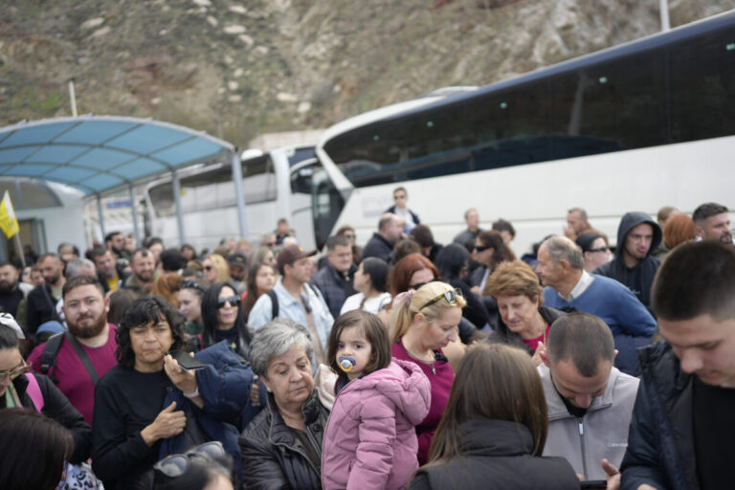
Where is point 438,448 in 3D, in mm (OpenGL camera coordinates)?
(263, -749, -2164)

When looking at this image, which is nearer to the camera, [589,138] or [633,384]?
[633,384]

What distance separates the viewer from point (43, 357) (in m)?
4.12

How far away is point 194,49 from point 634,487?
173ft

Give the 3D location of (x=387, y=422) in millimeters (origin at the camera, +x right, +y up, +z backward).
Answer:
(87, -790, -2615)

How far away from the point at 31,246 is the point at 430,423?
20.4 metres

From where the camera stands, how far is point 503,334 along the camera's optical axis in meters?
4.01

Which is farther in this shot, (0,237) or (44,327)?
(0,237)

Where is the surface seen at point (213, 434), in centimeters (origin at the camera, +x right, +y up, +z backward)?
(-90, -111, -344)

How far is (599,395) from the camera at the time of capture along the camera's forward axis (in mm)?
2754

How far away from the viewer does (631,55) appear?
1023 centimetres

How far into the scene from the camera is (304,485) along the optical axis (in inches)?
119

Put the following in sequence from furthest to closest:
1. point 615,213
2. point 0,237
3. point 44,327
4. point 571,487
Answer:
point 0,237, point 615,213, point 44,327, point 571,487

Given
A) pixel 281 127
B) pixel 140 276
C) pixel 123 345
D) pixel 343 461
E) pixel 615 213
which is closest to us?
pixel 343 461

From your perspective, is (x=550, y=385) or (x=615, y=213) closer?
(x=550, y=385)

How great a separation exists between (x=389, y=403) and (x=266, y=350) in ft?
3.05

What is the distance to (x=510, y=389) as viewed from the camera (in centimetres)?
211

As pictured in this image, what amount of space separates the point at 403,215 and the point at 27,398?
29.2ft

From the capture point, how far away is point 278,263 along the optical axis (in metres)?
5.78

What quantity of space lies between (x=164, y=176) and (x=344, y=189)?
5.14 m

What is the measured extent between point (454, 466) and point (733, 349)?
3.15 ft

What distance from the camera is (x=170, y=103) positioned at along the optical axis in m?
46.7

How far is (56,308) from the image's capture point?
654 cm
